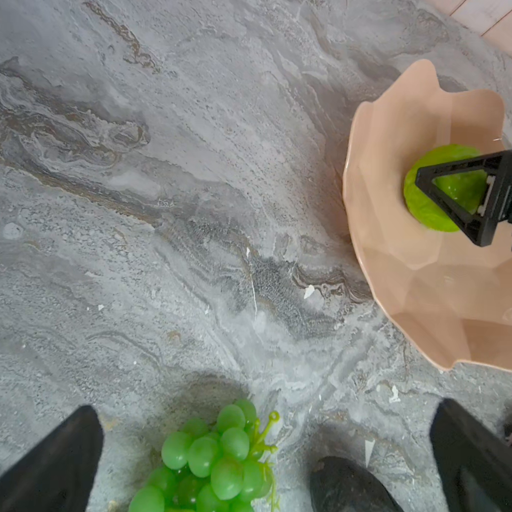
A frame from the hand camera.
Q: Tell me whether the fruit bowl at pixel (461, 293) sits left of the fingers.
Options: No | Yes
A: No
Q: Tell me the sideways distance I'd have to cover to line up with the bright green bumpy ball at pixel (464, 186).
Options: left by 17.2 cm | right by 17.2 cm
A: right by 17.2 cm
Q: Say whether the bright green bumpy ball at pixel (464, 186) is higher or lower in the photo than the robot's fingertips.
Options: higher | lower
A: higher
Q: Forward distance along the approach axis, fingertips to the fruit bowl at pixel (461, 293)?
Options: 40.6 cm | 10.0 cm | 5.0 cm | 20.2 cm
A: 20.2 cm
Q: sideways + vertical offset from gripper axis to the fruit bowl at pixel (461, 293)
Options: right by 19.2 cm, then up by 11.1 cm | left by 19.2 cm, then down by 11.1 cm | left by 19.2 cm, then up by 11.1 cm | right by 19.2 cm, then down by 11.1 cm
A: right by 19.2 cm, then down by 11.1 cm
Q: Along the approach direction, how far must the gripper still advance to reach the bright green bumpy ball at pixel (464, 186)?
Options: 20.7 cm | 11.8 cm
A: 20.7 cm
